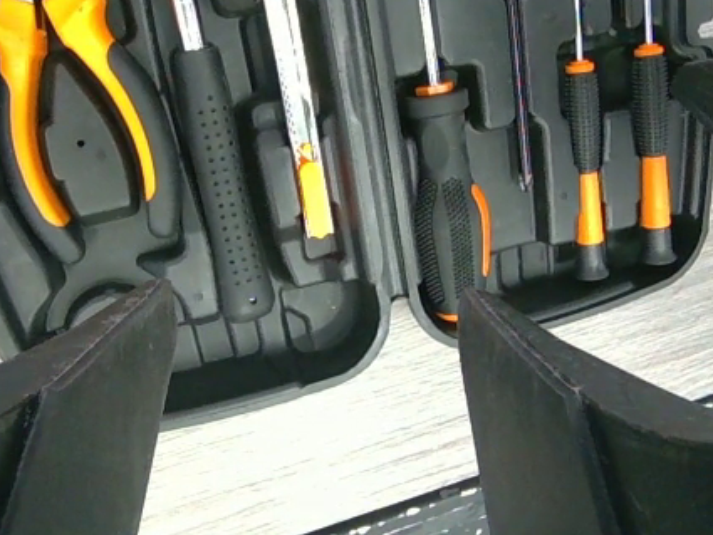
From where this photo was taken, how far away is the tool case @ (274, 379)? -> 27 centimeters
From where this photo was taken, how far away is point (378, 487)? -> 33 centimeters
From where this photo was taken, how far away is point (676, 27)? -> 26 centimeters
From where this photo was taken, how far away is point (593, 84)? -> 26 centimeters
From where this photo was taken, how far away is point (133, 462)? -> 12 centimeters
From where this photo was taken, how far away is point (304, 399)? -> 31 centimeters
